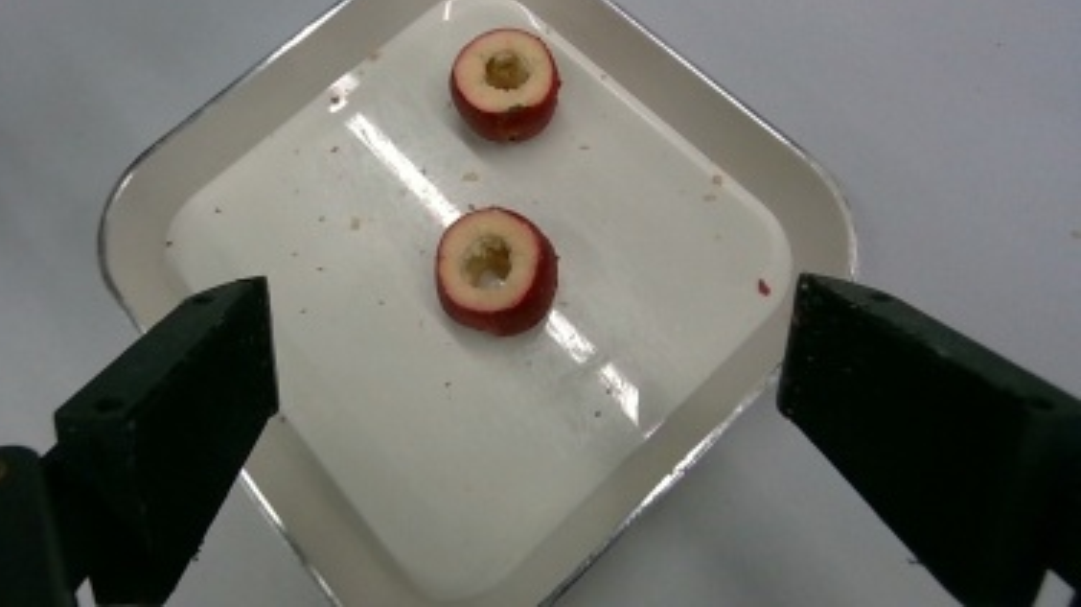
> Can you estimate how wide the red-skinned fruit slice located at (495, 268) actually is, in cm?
I'd put it at 2.8 centimetres.
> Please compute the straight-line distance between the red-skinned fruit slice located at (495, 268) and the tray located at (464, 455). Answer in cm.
Roughly 4.6 centimetres in a straight line.
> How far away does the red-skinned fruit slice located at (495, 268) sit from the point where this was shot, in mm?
152 millimetres, roughly.
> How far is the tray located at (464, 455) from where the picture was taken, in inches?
Around 6.0 inches.
